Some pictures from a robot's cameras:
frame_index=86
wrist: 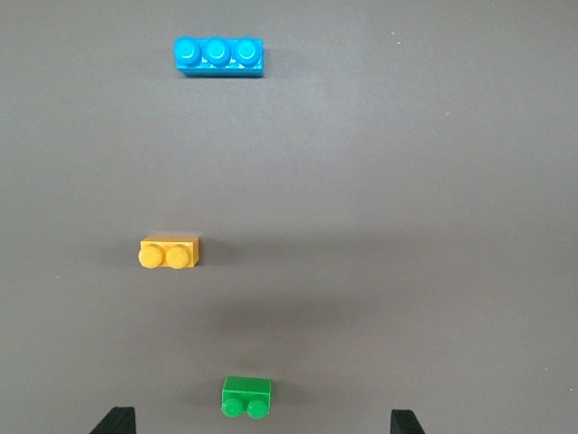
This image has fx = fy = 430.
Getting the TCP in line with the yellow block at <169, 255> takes 5.2 inches left and 1.3 inches up.
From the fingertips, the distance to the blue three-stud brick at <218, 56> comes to 16.2 inches.
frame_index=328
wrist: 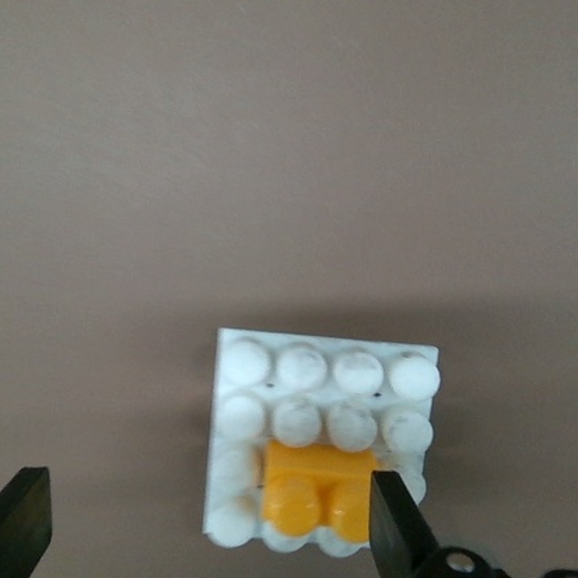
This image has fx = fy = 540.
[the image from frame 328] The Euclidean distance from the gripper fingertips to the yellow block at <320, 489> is 5.5 inches.
